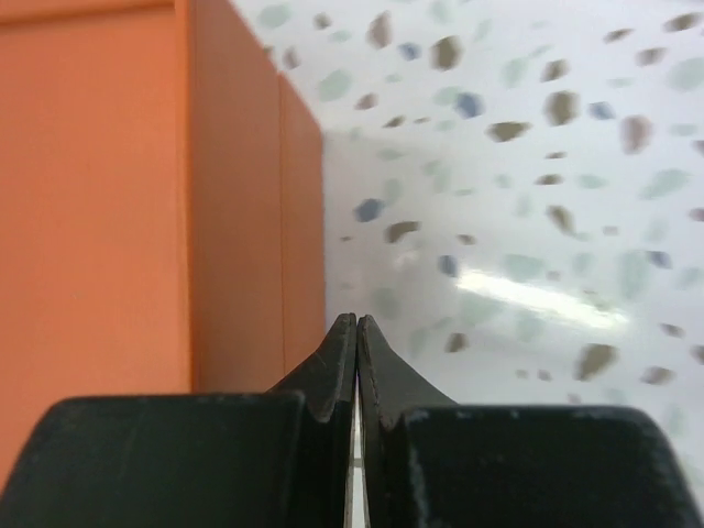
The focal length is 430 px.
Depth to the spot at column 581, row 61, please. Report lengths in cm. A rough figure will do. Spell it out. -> twenty-three centimetres
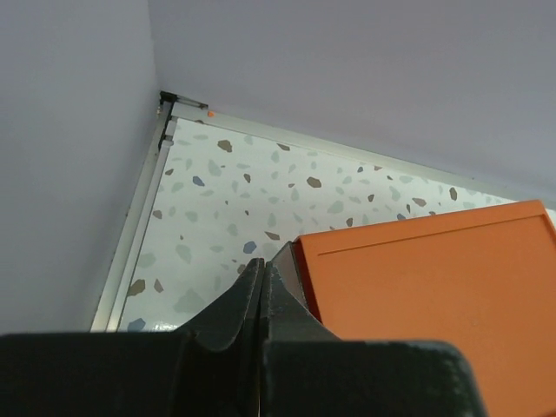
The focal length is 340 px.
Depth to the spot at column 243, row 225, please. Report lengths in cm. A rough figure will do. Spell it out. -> thirty-seven centimetres
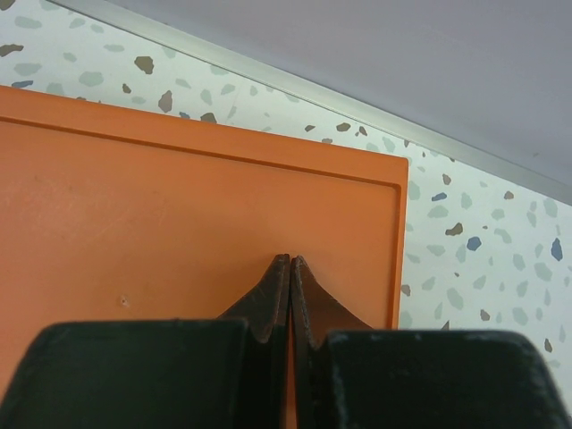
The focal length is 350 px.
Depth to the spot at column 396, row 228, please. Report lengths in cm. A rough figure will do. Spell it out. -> sixteen centimetres
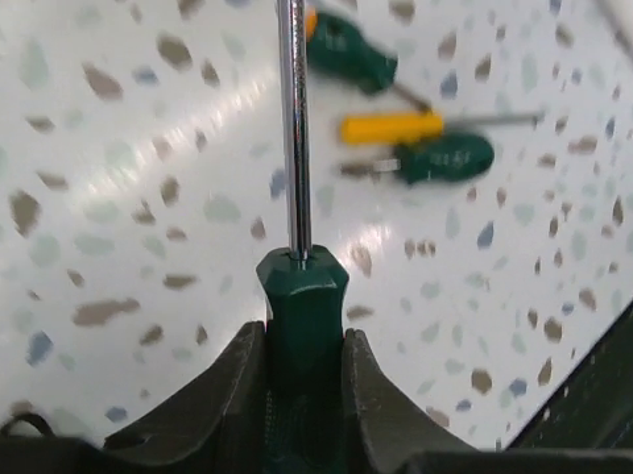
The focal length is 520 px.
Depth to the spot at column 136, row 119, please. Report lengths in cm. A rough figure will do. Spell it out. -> twenty-seven centimetres
